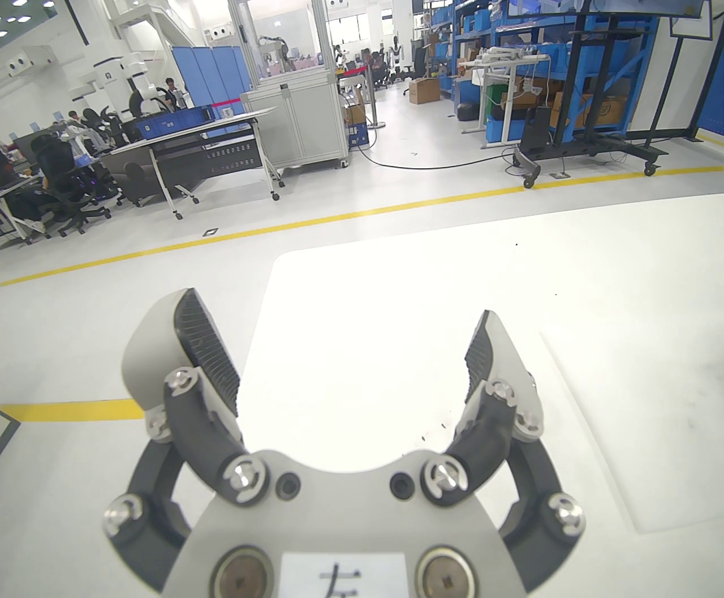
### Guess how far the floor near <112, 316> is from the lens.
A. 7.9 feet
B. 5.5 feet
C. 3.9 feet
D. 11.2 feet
B

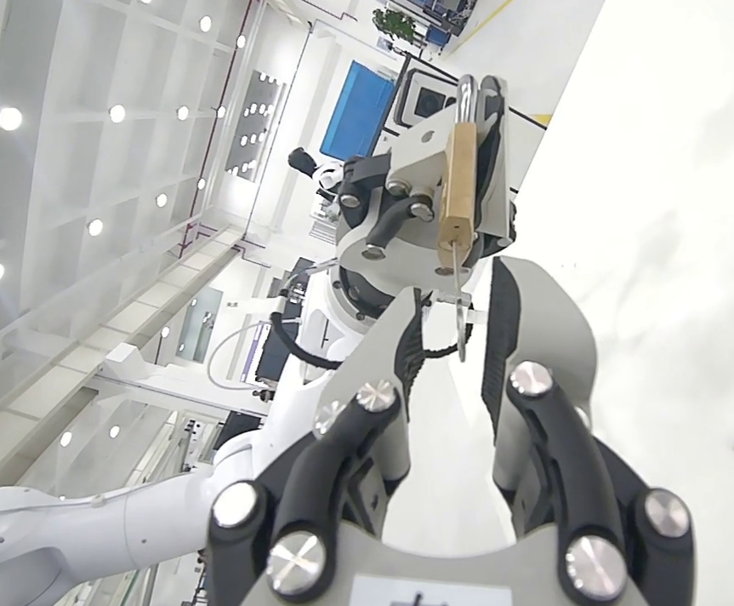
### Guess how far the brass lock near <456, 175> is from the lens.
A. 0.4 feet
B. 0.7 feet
A

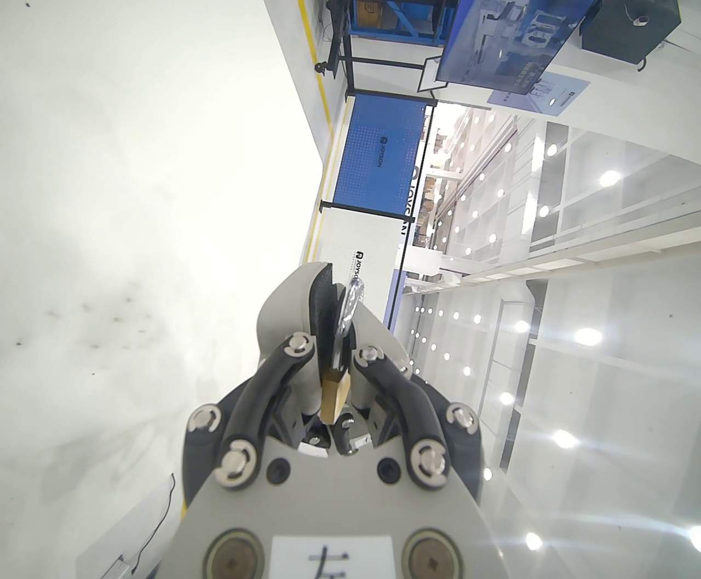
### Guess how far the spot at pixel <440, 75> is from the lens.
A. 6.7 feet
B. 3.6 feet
A

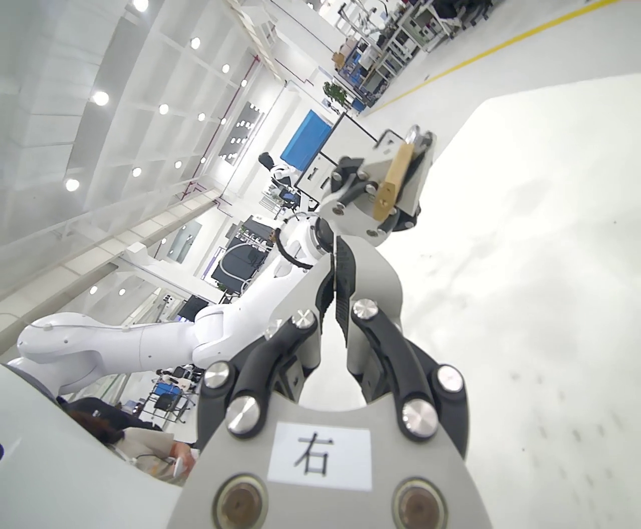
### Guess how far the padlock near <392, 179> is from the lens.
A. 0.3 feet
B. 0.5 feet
B

